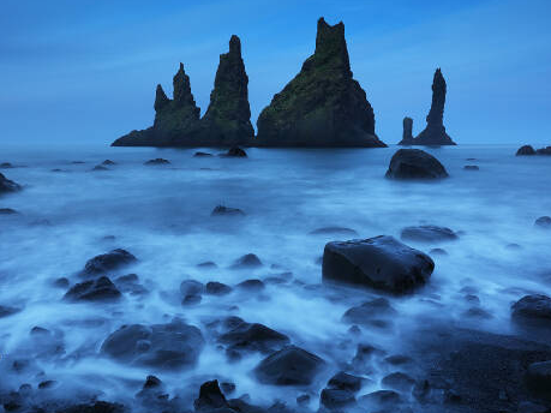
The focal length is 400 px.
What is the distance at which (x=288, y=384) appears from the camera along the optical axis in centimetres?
287

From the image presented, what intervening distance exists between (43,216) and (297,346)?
846 centimetres

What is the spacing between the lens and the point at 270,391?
9.23 feet

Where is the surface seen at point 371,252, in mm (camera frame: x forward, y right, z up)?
(4832, 1155, -555)

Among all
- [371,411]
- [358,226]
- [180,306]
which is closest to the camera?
[371,411]

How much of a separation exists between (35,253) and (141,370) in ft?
14.2

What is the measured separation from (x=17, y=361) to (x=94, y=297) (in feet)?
4.07

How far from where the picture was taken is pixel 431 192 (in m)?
13.6

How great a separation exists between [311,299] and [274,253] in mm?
1918

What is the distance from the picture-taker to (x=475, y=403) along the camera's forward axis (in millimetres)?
2667

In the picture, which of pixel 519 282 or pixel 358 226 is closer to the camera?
pixel 519 282

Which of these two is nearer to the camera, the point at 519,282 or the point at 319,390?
the point at 319,390

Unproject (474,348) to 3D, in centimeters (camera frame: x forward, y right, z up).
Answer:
(341, 168, -120)

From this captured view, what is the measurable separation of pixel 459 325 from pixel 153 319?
9.74 feet

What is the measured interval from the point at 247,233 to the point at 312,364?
478cm

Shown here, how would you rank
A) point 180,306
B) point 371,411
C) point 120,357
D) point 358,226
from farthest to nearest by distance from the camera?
1. point 358,226
2. point 180,306
3. point 120,357
4. point 371,411

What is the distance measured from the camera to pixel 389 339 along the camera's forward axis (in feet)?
11.7

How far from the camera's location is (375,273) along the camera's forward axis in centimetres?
460

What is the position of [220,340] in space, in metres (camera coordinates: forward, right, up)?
(3.52, -0.49, -1.18)

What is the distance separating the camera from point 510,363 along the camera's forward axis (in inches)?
126

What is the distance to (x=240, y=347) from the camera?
134 inches

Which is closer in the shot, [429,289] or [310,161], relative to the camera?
[429,289]

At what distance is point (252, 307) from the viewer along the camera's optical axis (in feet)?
14.0
